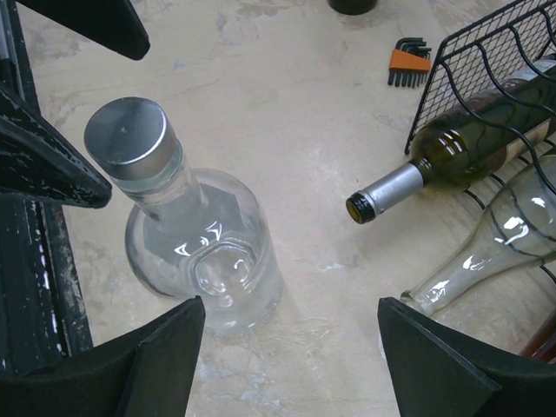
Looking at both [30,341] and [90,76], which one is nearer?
[30,341]

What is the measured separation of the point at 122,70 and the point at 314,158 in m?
0.29

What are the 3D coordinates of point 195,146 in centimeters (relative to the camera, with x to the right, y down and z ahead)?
(-9.4, -7.2, 44.2)

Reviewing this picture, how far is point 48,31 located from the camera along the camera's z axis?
1.800 feet

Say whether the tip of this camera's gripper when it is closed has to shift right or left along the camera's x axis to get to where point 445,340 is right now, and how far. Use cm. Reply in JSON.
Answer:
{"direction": "right", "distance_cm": 3.6}

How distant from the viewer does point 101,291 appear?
37.4 centimetres

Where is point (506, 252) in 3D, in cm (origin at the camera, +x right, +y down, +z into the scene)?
(18.6, 3.6, 29.5)

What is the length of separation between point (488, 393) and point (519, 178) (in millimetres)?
324

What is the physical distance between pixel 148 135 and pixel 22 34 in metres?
0.56

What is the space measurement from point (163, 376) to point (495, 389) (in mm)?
79

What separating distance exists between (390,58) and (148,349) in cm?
48.4

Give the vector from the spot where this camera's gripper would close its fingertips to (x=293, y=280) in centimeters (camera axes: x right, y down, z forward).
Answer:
(1.0, 3.1, 21.7)

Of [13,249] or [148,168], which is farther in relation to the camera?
[13,249]

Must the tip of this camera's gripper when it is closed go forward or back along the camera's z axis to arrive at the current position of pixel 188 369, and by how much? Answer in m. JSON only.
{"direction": "back", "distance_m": 0.023}

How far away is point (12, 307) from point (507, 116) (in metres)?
0.50

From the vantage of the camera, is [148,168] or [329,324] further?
[329,324]

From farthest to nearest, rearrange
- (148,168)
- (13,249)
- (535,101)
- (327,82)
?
(327,82)
(13,249)
(535,101)
(148,168)

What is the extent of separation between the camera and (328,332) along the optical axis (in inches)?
13.36

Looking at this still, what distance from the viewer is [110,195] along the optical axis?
13.6 centimetres

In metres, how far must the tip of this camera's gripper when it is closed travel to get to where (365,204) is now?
0.20

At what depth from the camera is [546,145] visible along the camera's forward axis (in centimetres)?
39.0

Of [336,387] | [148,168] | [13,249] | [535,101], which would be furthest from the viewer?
[13,249]

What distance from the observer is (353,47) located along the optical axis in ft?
1.62

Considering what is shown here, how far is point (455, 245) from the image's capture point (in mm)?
365

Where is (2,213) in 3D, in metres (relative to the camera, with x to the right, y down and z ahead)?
(-0.297, 0.005, 0.417)

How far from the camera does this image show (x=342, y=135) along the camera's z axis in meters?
0.43

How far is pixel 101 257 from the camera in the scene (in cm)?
39.0
